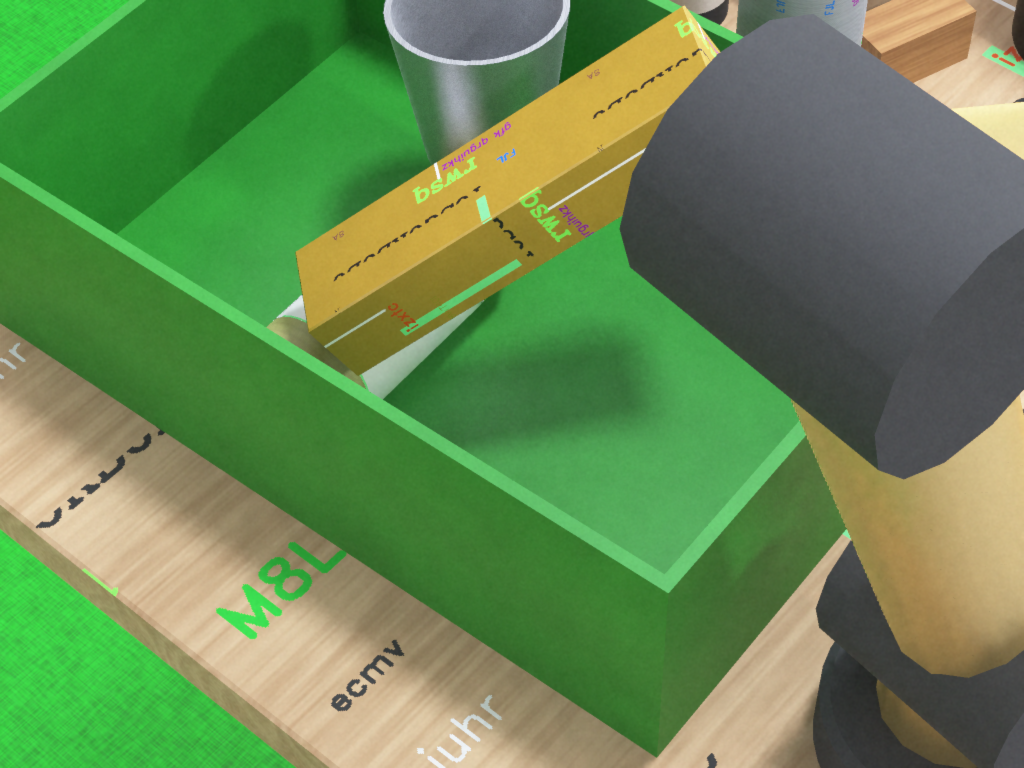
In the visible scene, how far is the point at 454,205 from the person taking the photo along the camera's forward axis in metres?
0.887

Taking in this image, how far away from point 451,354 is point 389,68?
0.642 ft

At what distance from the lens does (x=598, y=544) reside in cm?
80.0

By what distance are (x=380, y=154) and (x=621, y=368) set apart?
0.181m

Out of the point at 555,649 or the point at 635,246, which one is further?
the point at 555,649

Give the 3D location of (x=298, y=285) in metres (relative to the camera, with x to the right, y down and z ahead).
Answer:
(-0.101, -0.047, 1.038)

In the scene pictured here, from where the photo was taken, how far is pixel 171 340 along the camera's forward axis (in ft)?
3.014

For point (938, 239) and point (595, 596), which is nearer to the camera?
point (938, 239)

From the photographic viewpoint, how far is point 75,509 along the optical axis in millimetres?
961

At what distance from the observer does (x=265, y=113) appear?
111.1cm

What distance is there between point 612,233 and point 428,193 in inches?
6.90

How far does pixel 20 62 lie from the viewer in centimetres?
219.0

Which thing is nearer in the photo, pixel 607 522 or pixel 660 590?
pixel 660 590

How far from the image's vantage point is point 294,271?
41.07 inches

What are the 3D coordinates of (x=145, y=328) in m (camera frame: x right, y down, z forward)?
(-0.156, -0.024, 0.928)

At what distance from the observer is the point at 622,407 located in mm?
988

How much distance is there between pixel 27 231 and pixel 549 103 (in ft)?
0.772
